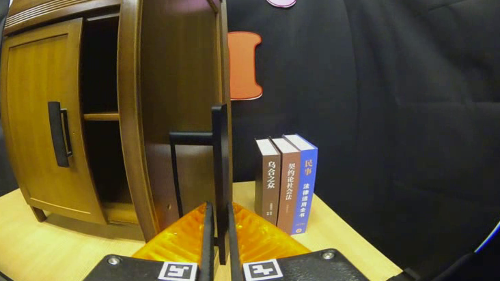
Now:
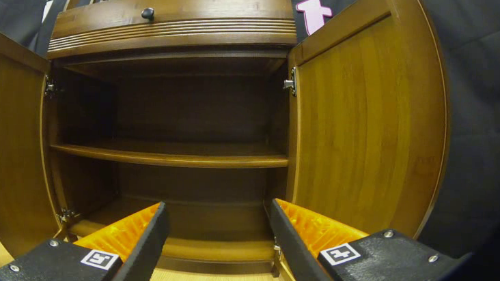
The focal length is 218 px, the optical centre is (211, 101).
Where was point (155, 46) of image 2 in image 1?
[90, 9]
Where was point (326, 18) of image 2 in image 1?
out of view
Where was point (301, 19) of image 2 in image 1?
out of view
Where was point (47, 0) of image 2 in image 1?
out of view
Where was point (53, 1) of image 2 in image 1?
out of view
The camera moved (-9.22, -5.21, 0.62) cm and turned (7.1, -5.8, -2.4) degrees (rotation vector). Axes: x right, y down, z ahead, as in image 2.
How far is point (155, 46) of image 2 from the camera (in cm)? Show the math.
In image 1: (90, 9)
Lens distortion: too large to triangulate
Estimated depth ≈ 39.3 cm
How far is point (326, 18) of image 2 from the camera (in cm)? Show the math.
In image 1: out of view, so can't triangulate
Estimated depth ≈ 84.5 cm
